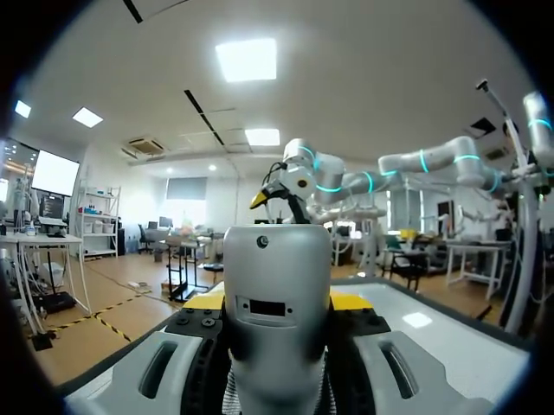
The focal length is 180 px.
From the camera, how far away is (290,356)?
0.067m

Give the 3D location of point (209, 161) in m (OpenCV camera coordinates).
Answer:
(-1.712, -1.271, 4.050)

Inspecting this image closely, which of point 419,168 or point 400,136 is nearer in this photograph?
point 419,168

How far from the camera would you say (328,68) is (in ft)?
4.849

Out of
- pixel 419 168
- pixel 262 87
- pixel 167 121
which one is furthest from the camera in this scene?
pixel 167 121

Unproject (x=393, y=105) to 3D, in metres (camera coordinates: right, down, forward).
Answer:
(1.549, -1.508, 1.849)

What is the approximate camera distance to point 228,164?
14.251 ft

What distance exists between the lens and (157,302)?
1.639 meters

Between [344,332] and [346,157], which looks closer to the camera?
[344,332]

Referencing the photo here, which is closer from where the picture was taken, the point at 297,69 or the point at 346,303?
the point at 346,303

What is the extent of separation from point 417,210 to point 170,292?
5765 mm

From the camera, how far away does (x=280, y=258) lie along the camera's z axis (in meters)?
0.071

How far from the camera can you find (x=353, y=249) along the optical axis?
15.090ft

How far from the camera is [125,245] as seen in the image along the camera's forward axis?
365.7 cm

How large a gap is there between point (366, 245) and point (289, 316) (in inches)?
92.22

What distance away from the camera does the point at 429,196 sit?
412.0 cm

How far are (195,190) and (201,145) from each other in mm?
1973

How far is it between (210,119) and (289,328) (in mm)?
3132

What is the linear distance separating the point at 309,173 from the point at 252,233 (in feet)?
1.300

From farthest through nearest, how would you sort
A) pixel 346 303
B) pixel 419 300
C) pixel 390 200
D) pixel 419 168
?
pixel 390 200 > pixel 419 168 > pixel 419 300 > pixel 346 303

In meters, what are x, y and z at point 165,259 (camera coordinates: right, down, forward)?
(-2.875, 1.142, 3.821)

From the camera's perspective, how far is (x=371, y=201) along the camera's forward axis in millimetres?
2079

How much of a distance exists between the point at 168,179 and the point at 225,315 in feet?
20.504
